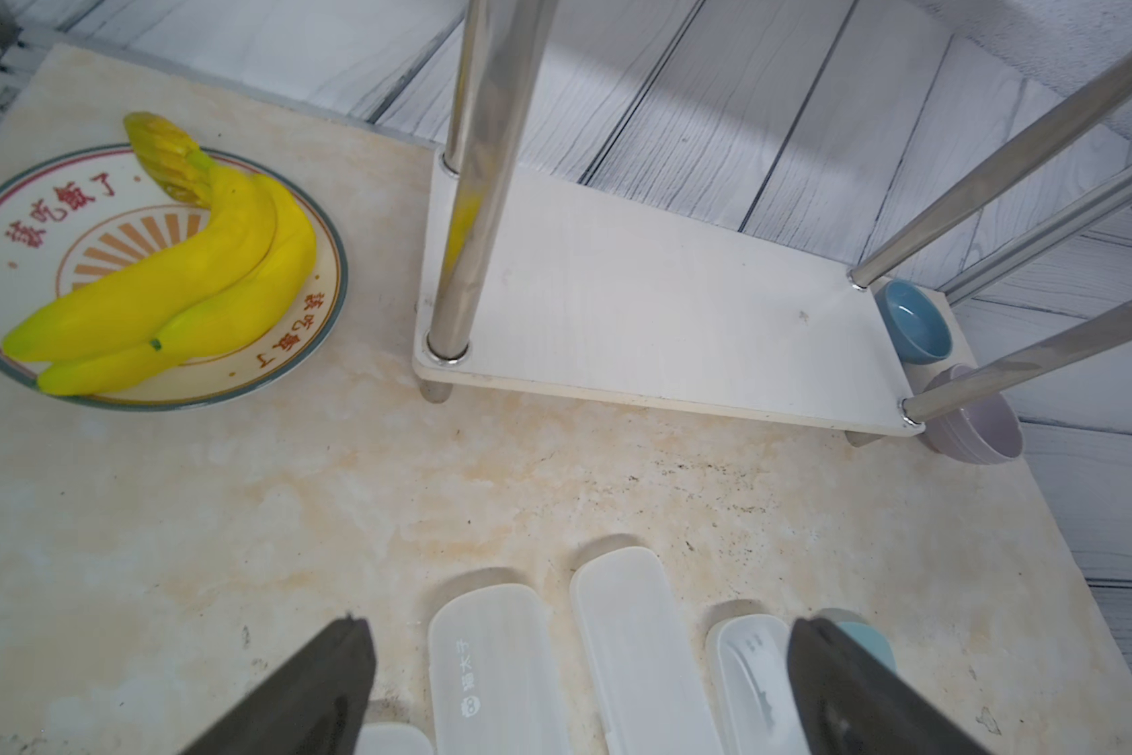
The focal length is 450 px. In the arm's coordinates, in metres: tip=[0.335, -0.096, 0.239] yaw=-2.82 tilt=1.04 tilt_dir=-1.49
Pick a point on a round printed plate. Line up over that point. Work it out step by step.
Round printed plate: pixel (83, 215)
Spot straight below the gripper: (429, 647)
Error right in the image ≈ -0.255 m
Error up in the image ≈ 0.229 m
Image right, in the arm's axes = (cos(yaw), sin(yaw)) = (cos(-2.82), sin(-2.82)) = (-0.949, -0.316)
Image up, in the arm's axes = (-sin(yaw), cos(yaw)) = (0.316, -0.949)
Move = error right * image right + error up * image up = -0.255 * (-0.949, -0.316) + 0.229 * (0.316, -0.949) = (0.314, -0.137) m
New position = tip + move = (0.335, -0.096) + (0.314, -0.137) = (0.649, -0.233) m
Distance to move = sqrt(0.314^2 + (-0.137)^2) = 0.343 m
Lined up before the move (within 0.02 m)? 0.343 >= 0.02, so no
